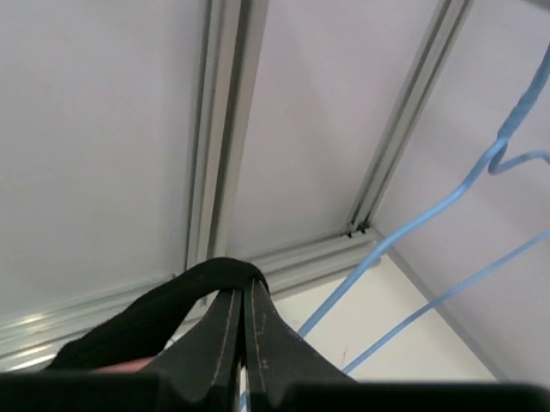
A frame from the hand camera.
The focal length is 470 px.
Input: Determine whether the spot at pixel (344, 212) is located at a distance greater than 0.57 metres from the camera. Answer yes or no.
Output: yes
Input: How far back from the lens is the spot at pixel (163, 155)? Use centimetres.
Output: About 55.0 centimetres.
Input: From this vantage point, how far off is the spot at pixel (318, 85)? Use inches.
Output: About 23.7 inches.
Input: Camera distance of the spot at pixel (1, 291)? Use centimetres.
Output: 55.7 centimetres from the camera.
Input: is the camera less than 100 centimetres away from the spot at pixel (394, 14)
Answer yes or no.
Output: yes
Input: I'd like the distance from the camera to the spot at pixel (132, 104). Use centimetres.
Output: That's 48.8 centimetres.
